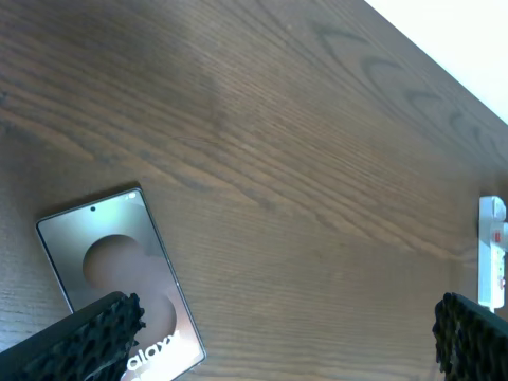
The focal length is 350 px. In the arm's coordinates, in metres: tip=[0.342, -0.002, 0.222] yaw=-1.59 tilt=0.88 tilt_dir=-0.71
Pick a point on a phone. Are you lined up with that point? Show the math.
Phone: pixel (101, 237)
Spot straight below the gripper: (113, 271)
Offset right in the image ≈ -0.012 m
Offset up in the image ≈ 0.027 m
Image right, in the arm's axes = (cos(yaw), sin(yaw)) = (cos(-1.59), sin(-1.59)) = (-0.019, -1.000)
Image up, in the arm's axes = (-sin(yaw), cos(yaw)) = (1.000, -0.019)
Move = offset right × image right + offset up × image up = -0.012 × (-0.019, -1.000) + 0.027 × (1.000, -0.019) = (0.027, 0.011) m
New position = tip + move = (0.342, -0.002) + (0.027, 0.011) = (0.369, 0.009) m
Distance to move = √(0.027² + 0.011²) = 0.029 m
Lined up (within 0.02 m)? 0.029 ≥ 0.02, so no
